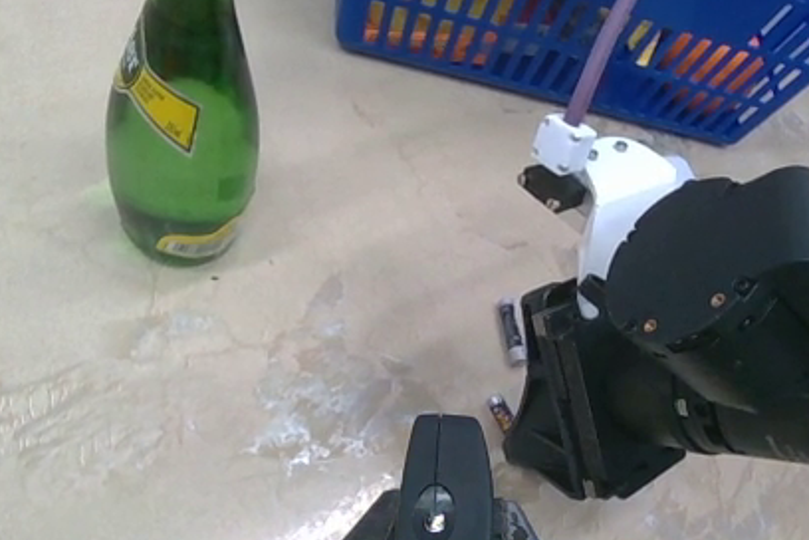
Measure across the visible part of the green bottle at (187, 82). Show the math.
Actual span: about 5.5 cm
Opposite edges: (114, 82), (250, 82)
Span in the image = 250 - 114 = 136 px
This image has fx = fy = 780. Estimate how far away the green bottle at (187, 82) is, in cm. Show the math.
Distance = focal length * actual span / span in the image = 780 * 5.5 / 136 = 31.5 cm
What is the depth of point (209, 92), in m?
0.314
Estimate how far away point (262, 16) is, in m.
0.504
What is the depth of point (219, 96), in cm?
31.9
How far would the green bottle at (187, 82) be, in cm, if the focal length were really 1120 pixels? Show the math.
Distance = focal length * actual span / span in the image = 1120 * 5.5 / 136 = 45.3 cm
